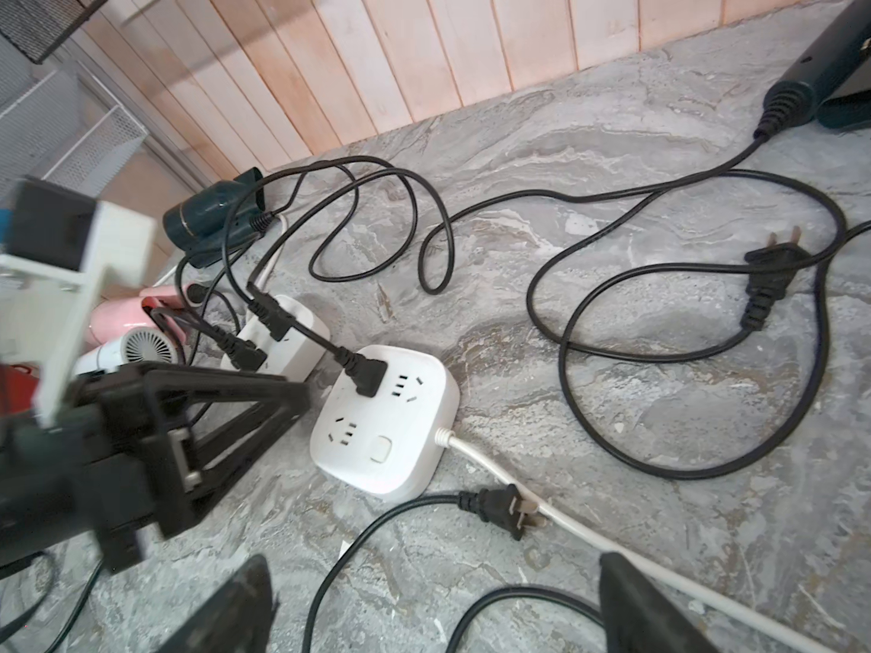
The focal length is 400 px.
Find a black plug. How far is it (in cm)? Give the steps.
Location: (502, 507)
Edge pixels: (487, 522), (508, 485)
Span in pixels = √((508 − 487)² + (522 − 485)²) = 43 px
Real span ≈ 2.5 cm
Depth = focal length × real span / span in pixels = 400 × 2.5 / 43 = 23.3 cm
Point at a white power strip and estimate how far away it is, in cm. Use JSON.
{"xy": [375, 448], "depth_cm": 27.2}
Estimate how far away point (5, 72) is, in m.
0.508
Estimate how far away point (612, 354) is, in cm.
25.9
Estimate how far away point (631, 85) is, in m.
0.386
